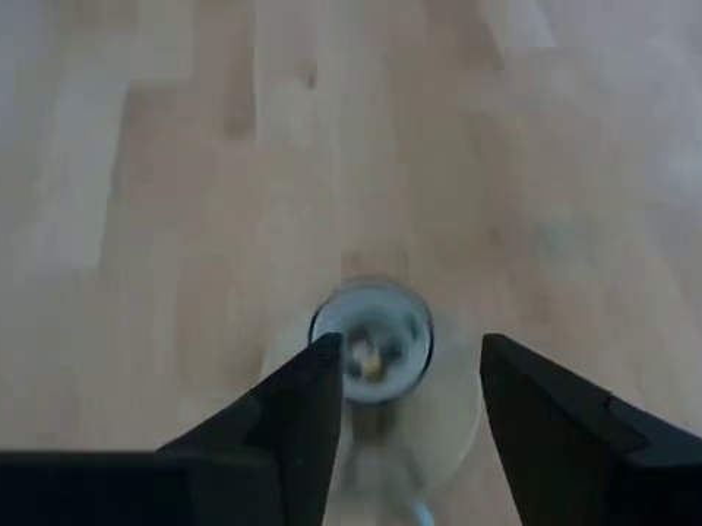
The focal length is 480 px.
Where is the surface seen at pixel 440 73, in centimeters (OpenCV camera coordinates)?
(6.1, -12.8, 32.1)

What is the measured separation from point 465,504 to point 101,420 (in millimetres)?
165

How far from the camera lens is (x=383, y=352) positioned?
0.529 feet

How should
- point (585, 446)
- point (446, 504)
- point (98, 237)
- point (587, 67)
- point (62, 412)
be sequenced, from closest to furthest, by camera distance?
point (585, 446) → point (446, 504) → point (62, 412) → point (98, 237) → point (587, 67)

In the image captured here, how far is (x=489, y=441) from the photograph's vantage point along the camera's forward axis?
0.207 metres

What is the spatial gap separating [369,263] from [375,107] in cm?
11.5

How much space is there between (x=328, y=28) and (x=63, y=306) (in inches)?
10.00

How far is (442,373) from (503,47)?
241mm

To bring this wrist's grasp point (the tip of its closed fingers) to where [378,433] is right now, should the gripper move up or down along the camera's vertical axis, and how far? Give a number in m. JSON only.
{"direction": "down", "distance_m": 0.056}

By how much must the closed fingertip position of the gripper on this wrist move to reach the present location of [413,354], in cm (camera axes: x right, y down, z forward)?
(0.6, 1.1, 4.7)

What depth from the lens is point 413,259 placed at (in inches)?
9.95

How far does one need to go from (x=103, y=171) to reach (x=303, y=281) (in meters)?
0.145

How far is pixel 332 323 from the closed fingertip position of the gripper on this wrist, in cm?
5.7

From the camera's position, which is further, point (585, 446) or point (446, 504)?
point (446, 504)

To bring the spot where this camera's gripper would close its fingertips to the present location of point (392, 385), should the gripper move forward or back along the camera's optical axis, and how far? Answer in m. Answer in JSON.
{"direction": "forward", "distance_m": 0.041}

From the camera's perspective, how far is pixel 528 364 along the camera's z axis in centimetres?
8.5

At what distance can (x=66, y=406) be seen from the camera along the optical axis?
22.1 cm

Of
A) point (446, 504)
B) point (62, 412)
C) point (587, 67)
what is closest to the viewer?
point (446, 504)

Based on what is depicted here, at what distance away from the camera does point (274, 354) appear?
0.230 m

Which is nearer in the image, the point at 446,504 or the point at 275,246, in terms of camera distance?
the point at 446,504

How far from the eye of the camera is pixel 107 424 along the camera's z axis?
21.6 cm

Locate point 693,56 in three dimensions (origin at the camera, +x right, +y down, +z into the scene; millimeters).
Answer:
(242, -146, 324)

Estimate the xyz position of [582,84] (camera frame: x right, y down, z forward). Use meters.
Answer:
(0.156, -0.121, 0.314)

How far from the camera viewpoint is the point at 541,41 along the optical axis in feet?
1.099

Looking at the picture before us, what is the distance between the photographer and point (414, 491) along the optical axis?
0.198 m

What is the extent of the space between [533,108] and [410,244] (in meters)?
0.133
